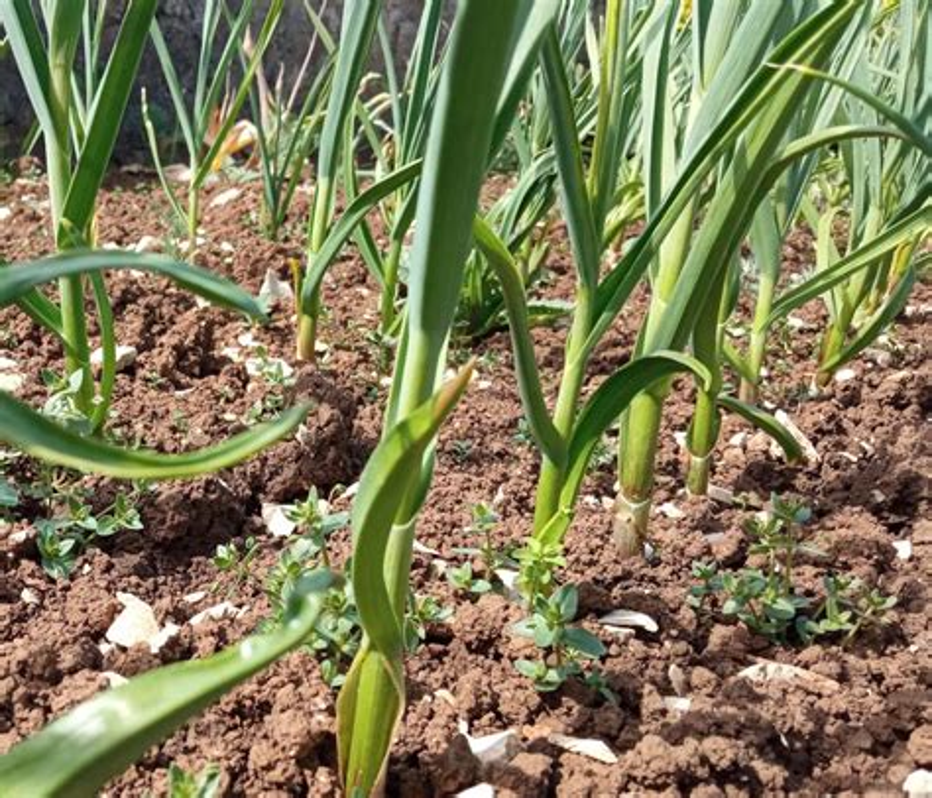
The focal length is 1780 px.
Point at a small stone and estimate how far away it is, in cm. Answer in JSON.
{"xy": [785, 675], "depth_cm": 78.0}
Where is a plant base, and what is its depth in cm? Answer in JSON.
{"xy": [630, 525], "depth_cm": 86.6}
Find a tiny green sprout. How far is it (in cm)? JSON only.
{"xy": [779, 588], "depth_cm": 82.2}
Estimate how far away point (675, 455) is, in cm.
101.8
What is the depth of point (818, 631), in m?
0.80
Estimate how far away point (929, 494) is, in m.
0.95
